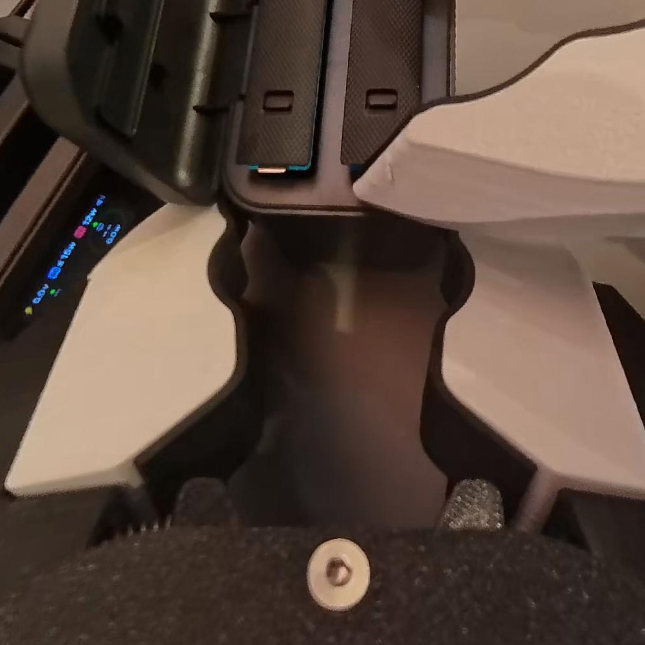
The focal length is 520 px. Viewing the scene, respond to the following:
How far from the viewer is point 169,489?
0.237ft

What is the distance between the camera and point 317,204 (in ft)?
0.320

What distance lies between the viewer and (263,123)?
96 millimetres

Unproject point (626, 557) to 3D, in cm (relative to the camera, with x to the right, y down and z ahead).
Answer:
(3.2, 2.3, 5.9)

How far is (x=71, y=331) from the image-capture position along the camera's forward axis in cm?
8.3

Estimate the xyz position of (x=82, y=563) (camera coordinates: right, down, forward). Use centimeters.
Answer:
(-2.2, 2.1, 5.6)

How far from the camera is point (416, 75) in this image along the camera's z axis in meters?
0.092

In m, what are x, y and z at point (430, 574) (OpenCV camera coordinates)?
(0.011, 0.023, 0.055)

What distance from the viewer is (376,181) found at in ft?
0.275

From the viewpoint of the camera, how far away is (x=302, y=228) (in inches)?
4.31

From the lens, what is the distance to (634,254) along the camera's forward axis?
0.443 ft

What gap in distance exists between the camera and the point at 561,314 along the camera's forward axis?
0.277ft
